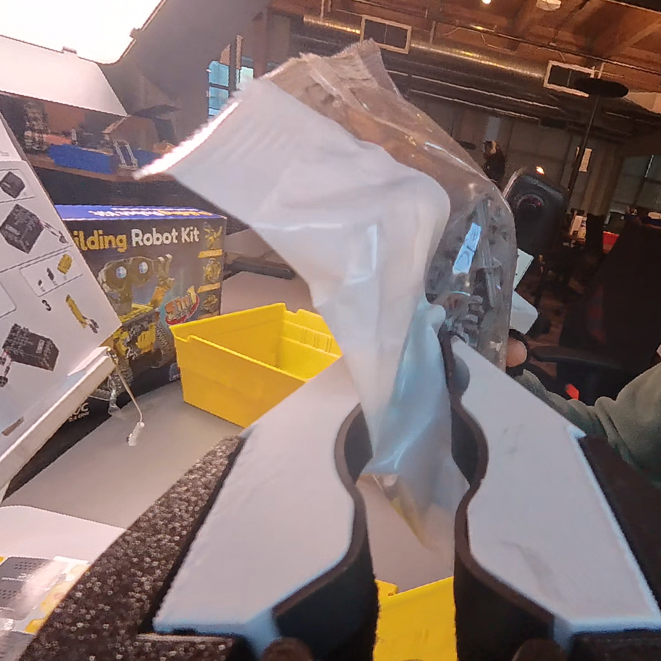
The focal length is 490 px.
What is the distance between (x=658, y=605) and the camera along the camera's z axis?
54 mm

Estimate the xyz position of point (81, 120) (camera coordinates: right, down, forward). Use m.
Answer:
(-0.280, -0.240, 0.696)

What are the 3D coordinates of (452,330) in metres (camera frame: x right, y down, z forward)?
(0.037, 0.001, 0.138)

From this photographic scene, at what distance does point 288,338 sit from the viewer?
79.9 cm

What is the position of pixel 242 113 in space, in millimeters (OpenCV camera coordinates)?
(-14, -39, 102)

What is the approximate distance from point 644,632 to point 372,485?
0.503 metres

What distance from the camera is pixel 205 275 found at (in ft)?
2.377

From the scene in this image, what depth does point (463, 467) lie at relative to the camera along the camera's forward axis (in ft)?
0.330

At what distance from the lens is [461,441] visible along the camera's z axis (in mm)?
100

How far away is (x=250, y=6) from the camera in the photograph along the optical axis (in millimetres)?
634

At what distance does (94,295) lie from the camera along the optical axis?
16.68 inches

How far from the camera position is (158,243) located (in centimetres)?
64.0

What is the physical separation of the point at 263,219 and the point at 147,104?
72.4 cm

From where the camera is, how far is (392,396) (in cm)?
10.7

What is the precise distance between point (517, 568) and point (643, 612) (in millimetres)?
17
